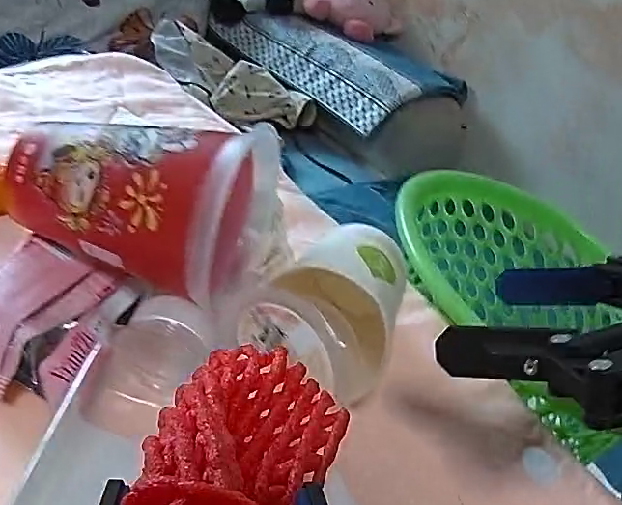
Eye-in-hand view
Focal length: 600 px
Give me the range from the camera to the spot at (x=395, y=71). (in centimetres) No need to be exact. around 113 centimetres
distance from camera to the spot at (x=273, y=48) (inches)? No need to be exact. around 50 inches
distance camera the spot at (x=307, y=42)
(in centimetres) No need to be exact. around 122 centimetres
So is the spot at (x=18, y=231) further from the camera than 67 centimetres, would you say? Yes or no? no
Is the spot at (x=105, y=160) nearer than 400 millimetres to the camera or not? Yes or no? yes
